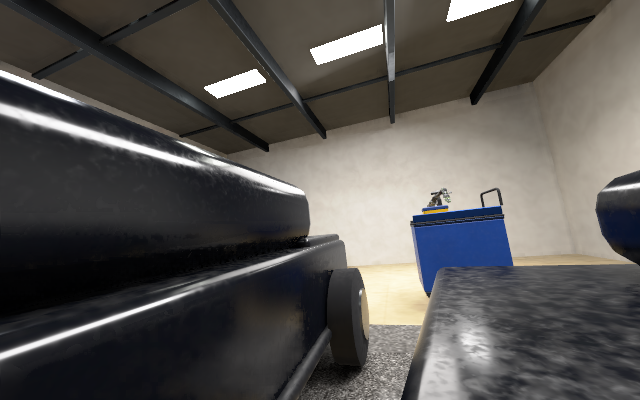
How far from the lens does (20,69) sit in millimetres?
3770

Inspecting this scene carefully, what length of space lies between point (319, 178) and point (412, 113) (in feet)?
10.689

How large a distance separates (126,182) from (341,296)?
1.474 m

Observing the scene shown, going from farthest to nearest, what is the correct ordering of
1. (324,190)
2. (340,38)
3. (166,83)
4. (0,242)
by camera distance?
(324,190) → (166,83) → (340,38) → (0,242)

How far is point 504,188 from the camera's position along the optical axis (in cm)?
566.0

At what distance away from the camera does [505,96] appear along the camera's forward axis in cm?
585.4

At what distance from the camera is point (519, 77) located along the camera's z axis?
5469 mm

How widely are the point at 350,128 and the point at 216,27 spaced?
4413mm

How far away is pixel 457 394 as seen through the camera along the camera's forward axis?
410 millimetres

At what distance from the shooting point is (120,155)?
1.957ft

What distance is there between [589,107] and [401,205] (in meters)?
3.940

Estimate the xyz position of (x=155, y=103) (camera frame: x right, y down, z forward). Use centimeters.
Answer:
(-360.4, -211.4, 503.0)

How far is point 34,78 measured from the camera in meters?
3.911

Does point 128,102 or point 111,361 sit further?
point 128,102

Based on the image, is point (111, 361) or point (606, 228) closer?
point (111, 361)

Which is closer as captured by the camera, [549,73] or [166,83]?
[166,83]

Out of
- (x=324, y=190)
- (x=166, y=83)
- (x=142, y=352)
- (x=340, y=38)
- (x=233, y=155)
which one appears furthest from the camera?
(x=233, y=155)

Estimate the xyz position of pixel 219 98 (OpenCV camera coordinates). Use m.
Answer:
(-2.227, -2.249, 5.087)

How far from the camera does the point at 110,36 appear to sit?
10.438ft

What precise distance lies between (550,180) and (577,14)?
3.263 metres

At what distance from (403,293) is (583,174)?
4.622 metres

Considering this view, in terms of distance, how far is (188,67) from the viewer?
4112mm

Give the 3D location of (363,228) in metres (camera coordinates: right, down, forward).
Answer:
(1.254, 0.821, 6.616)
